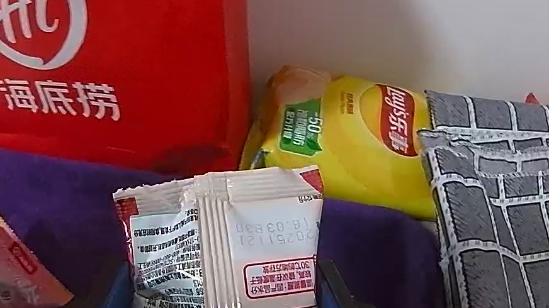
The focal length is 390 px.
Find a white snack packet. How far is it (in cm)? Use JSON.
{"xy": [221, 247], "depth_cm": 10.8}
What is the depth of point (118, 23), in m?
0.174
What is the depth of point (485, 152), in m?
0.226
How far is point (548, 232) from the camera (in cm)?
19.7
